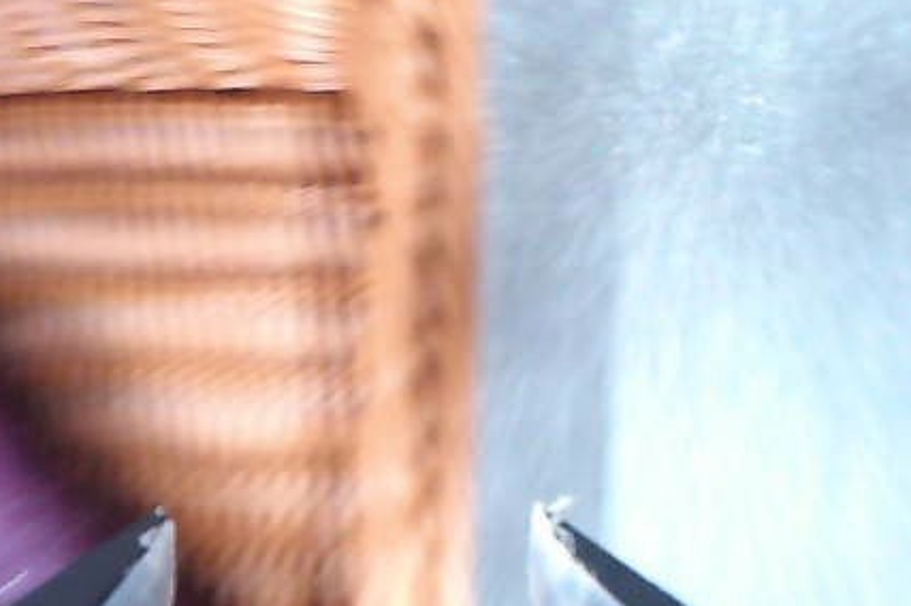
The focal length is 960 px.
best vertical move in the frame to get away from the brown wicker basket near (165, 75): down
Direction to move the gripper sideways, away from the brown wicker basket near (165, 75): right.
